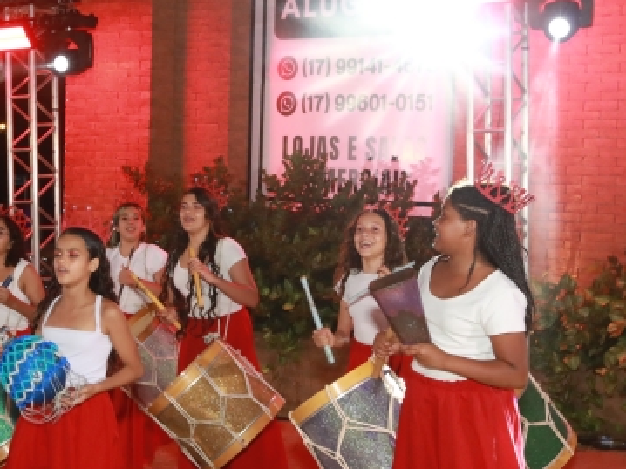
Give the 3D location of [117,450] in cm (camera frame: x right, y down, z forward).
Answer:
(-83, 92, 639)

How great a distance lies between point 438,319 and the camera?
224 inches

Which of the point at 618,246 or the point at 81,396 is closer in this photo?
the point at 81,396

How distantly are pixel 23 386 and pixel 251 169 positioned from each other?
9616 mm

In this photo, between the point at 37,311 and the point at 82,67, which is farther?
the point at 82,67

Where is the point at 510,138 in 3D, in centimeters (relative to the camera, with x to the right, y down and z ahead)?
(162, -79, 1261)

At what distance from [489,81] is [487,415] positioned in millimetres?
7868

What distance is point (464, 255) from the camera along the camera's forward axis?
5.69 meters

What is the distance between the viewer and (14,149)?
15.3m

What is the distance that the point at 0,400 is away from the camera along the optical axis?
23.0 ft

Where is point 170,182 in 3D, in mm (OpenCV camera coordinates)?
(-1431, -524, 15004)

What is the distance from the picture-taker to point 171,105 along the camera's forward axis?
15853 mm

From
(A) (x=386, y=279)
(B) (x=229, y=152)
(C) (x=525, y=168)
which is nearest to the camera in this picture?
(A) (x=386, y=279)

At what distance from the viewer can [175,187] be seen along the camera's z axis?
48.8 feet

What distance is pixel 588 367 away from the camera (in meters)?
11.7

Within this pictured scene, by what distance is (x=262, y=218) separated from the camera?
13.1 m

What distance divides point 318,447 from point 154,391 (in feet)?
5.58

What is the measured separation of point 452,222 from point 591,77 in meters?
7.91

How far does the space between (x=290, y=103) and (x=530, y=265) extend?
10.9 ft

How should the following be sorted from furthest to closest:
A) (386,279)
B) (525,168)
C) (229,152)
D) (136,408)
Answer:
(229,152) > (525,168) > (136,408) > (386,279)

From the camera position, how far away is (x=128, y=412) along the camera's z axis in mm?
9725

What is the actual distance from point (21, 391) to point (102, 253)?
74 centimetres
